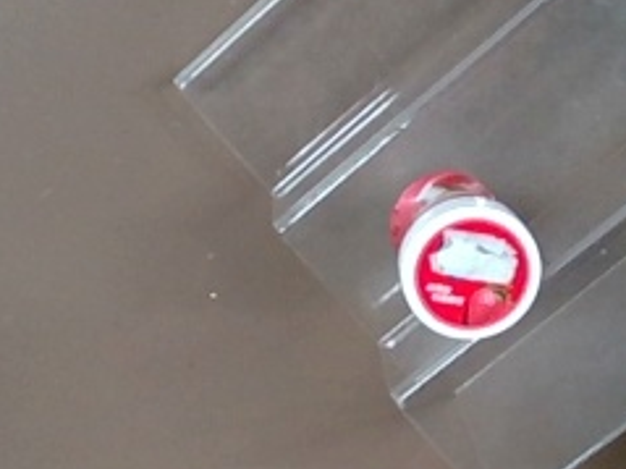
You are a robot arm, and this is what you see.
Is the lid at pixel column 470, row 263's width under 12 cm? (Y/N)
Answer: Y
